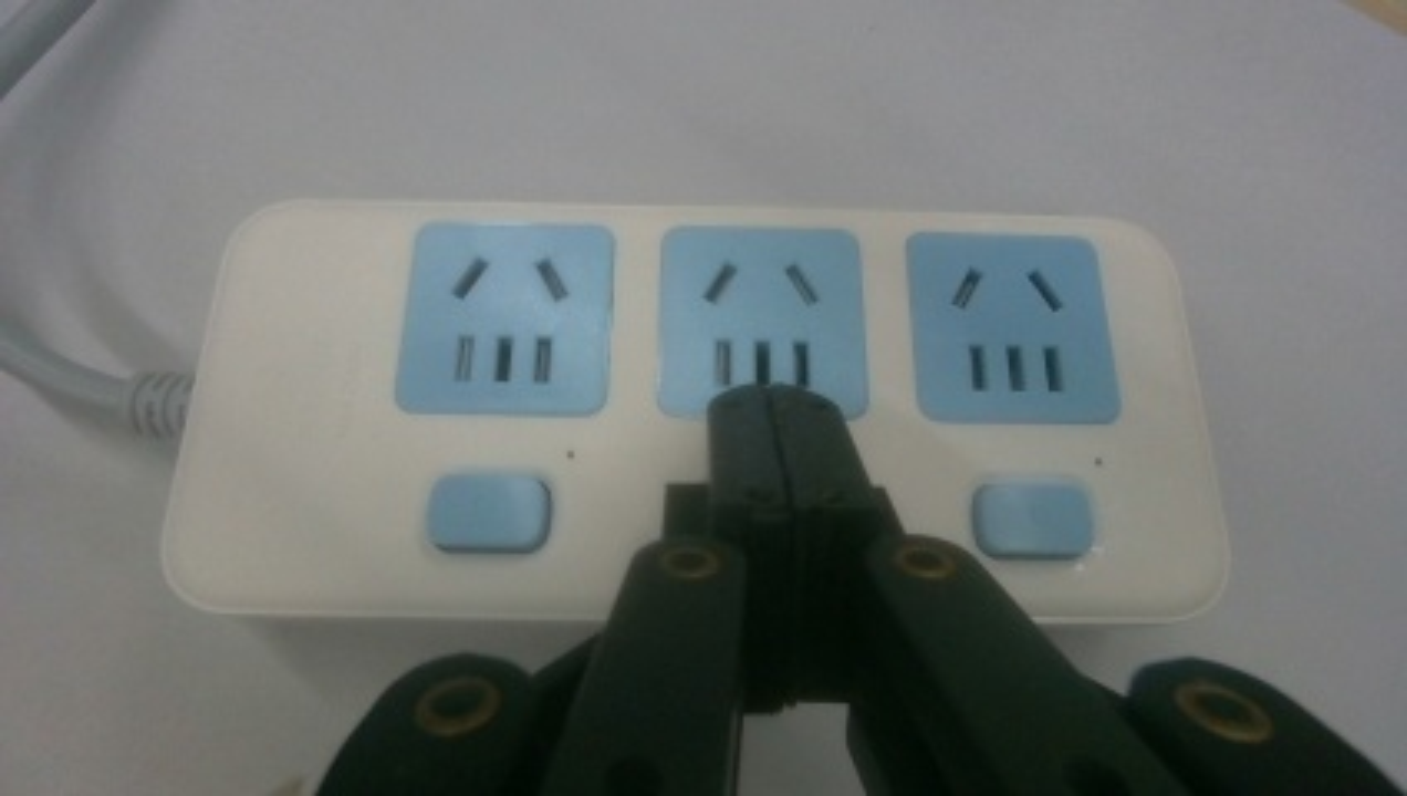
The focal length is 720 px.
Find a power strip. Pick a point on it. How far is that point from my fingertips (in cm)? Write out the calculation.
Where the fingertips would meet: at (759, 439), depth: about 11.2 cm
Power strip: at (472, 356), depth: about 11.7 cm
Ahead = object depth - fingertip depth = 11.7 - 11.2 = 0.5 cm
Right of the fingertips: about -4.6 cm
Down from the fingertips: about -1.3 cm
Total distance = sqrt(ahead^2 + right^2 + down^2) = sqrt(0.5^2 + (-4.6)^2 + (-1.3)^2) = 4.8 cm
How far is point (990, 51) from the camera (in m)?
0.175
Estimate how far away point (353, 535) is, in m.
0.109
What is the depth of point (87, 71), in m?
0.165
